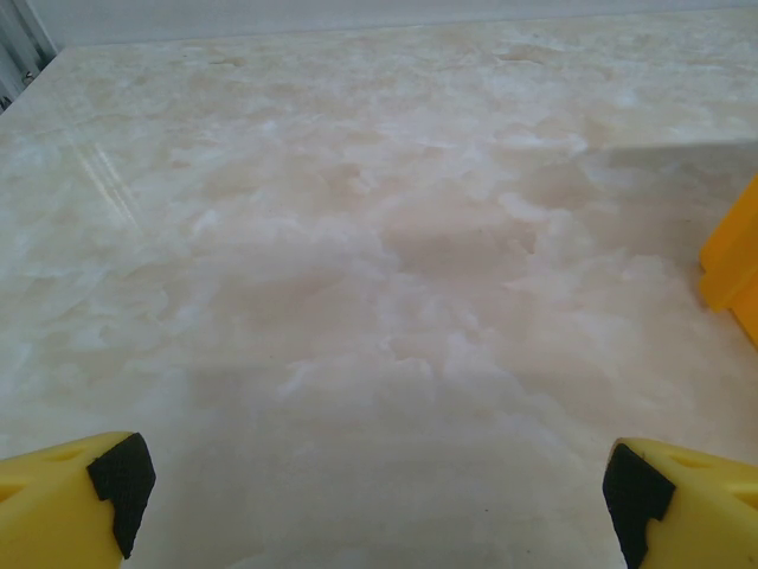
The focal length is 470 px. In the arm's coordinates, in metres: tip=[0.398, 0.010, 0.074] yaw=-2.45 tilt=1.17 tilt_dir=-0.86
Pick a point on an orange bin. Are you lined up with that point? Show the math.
Orange bin: pixel (730, 251)
Spot straight below the gripper: (380, 536)
Offset right in the picture ≈ 0.128 m
Offset up in the picture ≈ 0.085 m
Picture right, in the arm's axes = (cos(yaw), sin(yaw)) = (cos(-2.45), sin(-2.45)) = (-0.770, -0.638)
Picture up, in the arm's axes = (-sin(yaw), cos(yaw)) = (0.638, -0.770)
Move = offset right · picture right + offset up · picture up = 0.128 · (-0.770, -0.638) + 0.085 · (0.638, -0.770) = (-0.044, -0.147) m
Target = tip + move = (0.398, 0.010) + (-0.044, -0.147) = (0.354, -0.137) m
Length of the move = √((-0.044)² + (-0.147)²) = 0.153 m
Lined up (within 0.02 m)? 0.153 ≥ 0.02, so no
